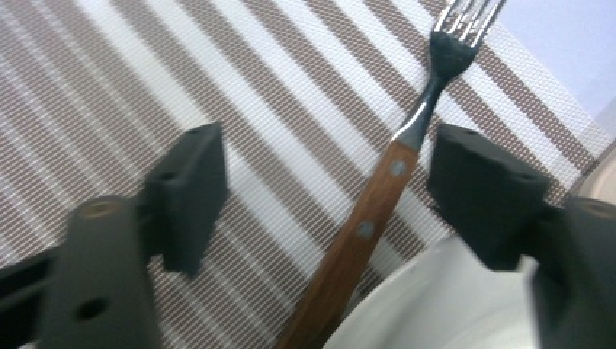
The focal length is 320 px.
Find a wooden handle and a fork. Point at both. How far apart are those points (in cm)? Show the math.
Wooden handle: at (313, 323), depth: about 11.4 cm
Fork: at (465, 21), depth: about 15.3 cm
Gap in the image plane: about 14.9 cm
Depth gap = 15.3 - 11.4 = 3.9 cm
Total distance = sqrt(gap in the image plane^2 + depth gap^2) = sqrt(14.9^2 + 3.9^2) = 15.4 cm
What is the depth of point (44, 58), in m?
0.125
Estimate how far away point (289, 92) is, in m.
0.135
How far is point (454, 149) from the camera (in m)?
0.095
